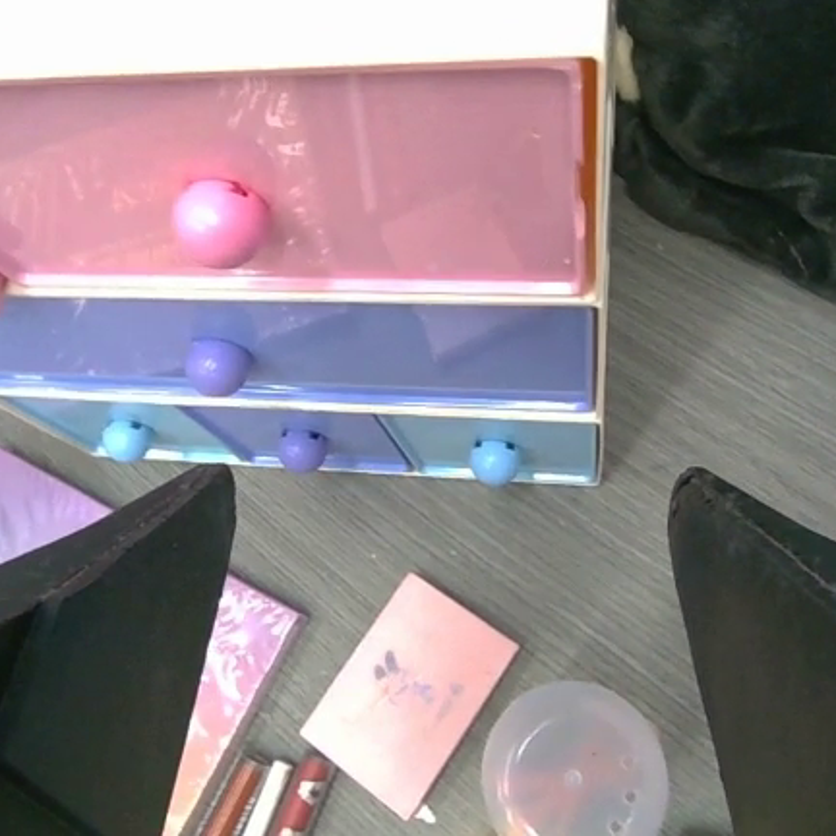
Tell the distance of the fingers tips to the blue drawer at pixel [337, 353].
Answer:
approx. 3.9in
